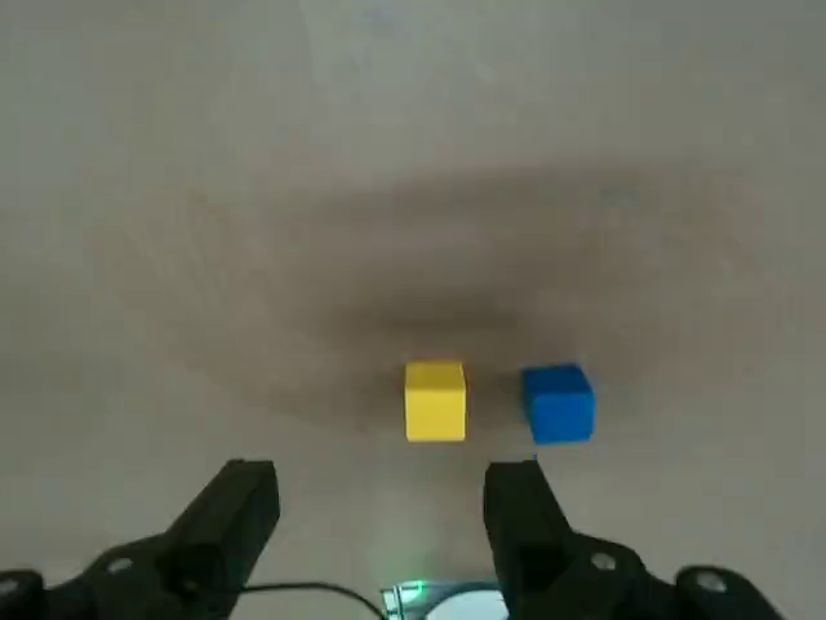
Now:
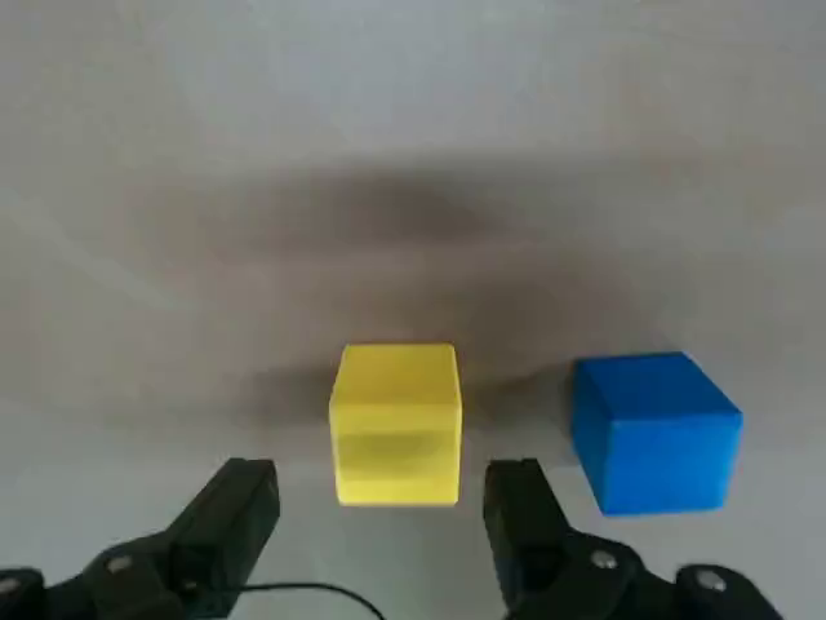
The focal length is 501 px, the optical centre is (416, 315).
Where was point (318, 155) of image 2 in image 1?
[396, 276]
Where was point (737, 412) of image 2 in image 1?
[592, 392]
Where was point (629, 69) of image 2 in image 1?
[537, 238]
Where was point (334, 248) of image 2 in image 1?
[403, 317]
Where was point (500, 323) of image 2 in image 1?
[483, 351]
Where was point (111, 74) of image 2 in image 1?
[306, 244]
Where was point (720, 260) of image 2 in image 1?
[590, 319]
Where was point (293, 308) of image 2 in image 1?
[381, 345]
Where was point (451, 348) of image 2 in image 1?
[459, 363]
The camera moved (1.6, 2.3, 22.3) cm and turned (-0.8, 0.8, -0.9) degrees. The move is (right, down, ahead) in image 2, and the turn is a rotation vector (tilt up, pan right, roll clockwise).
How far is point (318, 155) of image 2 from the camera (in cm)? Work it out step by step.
Match in image 1: (396, 276)
Lens distortion: small
With the camera's turn undone = (396, 276) rotated by (0.8, -0.8, 0.9) degrees = (390, 269)
Parallax in y = 269 - 155 = 114 px
Pixels from centre = 269 - 315 = -46 px
Depth = (focal length * move down - pixels from centre * move ahead) / parallax = (501 * 2.3 - (-46) * 22.3) / 114 = (1152.3 - (-1025.8)) / 114 = 2178.1 / 114 = 19.1 cm
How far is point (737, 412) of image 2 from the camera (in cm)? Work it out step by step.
Match in image 1: (592, 392)
Lens distortion: small
With the camera's turn undone = (592, 392) rotated by (0.8, -0.8, 0.9) degrees = (583, 387)
Parallax in x = 583 - 737 = -154 px
Pixels from centre = 583 - 416 = 167 px
Depth = (focal length * move right - pixels from centre * move ahead) / parallax = (501 * 1.6 - 167 * 22.3) / (-154) = (801.6 - 3724.1) / (-154) = -2922.5 / (-154) = 19.0 cm
